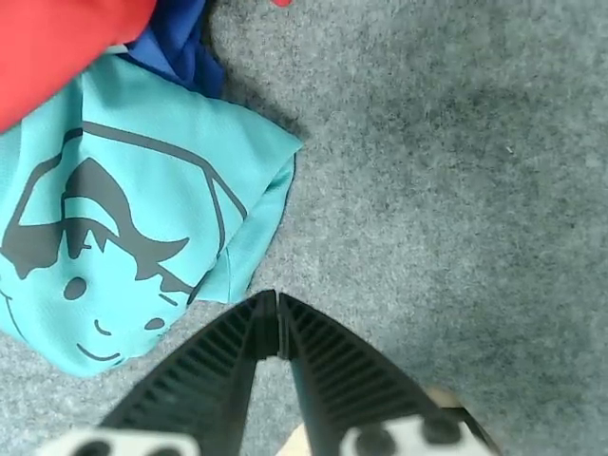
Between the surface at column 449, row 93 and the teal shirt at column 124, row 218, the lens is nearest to the teal shirt at column 124, row 218.
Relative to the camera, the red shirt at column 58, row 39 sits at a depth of 5.9 inches.
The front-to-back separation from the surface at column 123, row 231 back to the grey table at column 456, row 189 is 1.4 inches.
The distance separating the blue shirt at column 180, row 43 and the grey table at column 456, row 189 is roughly 5.9 inches.
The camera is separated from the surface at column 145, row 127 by 6.7 inches.
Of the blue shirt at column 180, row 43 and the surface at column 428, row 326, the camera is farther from the surface at column 428, row 326.
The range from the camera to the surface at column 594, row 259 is 8.7 inches.
